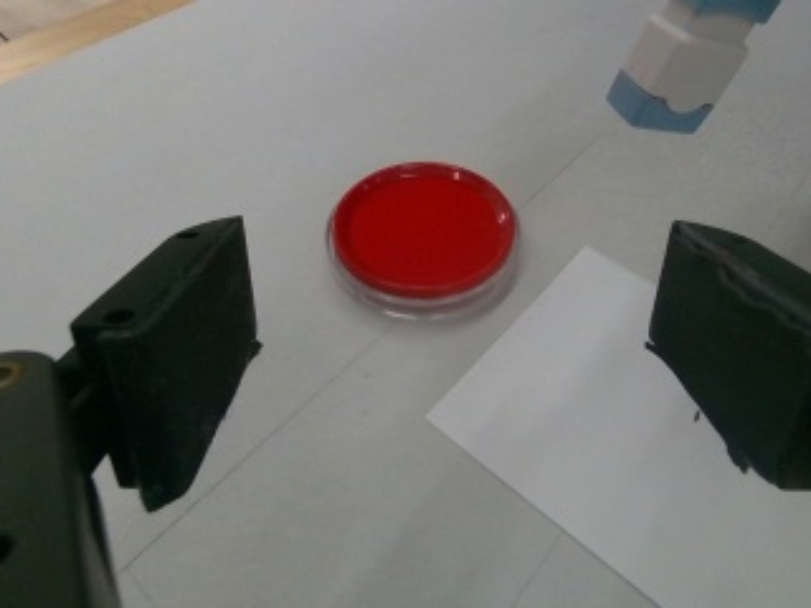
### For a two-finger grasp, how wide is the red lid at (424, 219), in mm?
76 millimetres.

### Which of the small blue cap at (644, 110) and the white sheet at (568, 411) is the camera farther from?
The white sheet.

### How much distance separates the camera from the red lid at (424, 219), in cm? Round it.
24 centimetres.

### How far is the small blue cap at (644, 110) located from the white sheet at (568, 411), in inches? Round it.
4 inches.

